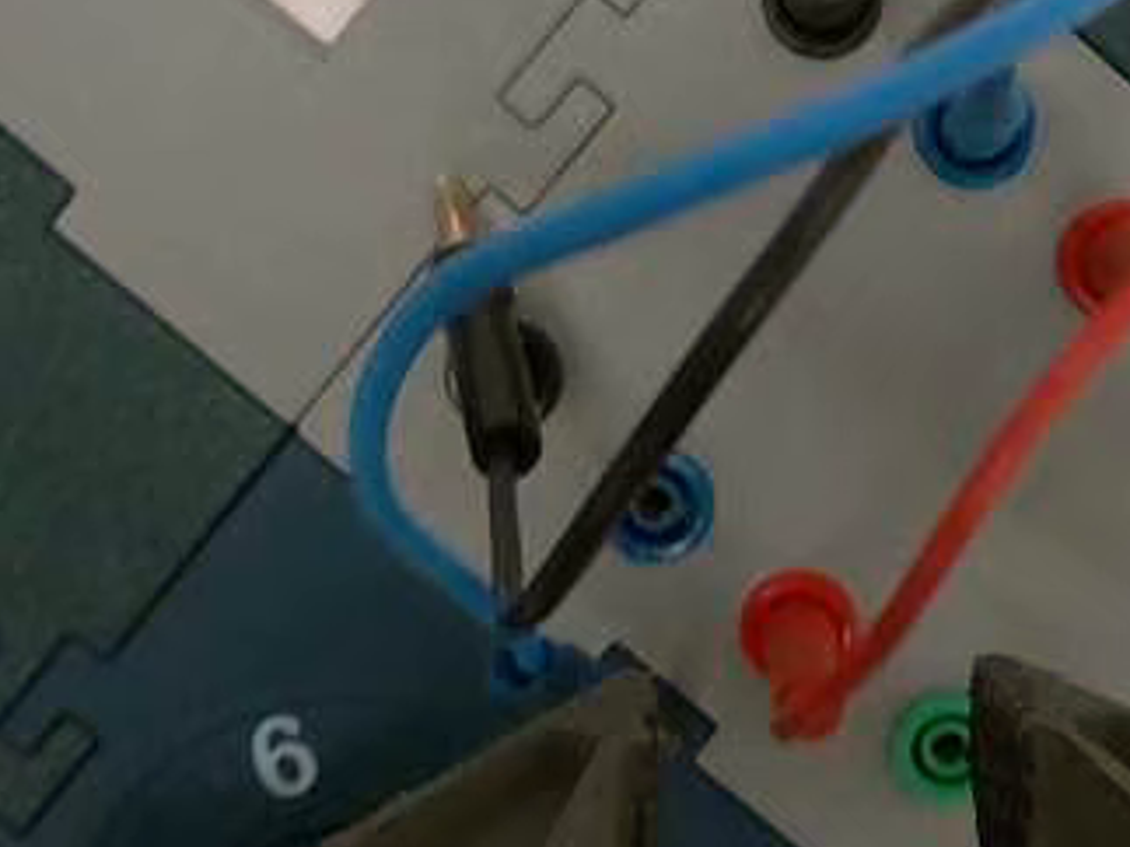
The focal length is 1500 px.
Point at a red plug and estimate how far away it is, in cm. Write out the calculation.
Pixel: (799, 610)
Endpoints: (797, 572), (797, 740)
Size in the image = 740 - 572 = 168 px
Real size ≈ 2.0 cm
Distance from the camera = focal length · real size / size in the image = 1500 · 2.0 / 168 = 17.9 cm
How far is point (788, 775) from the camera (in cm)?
18.2
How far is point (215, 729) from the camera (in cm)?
18.3
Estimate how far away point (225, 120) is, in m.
0.175
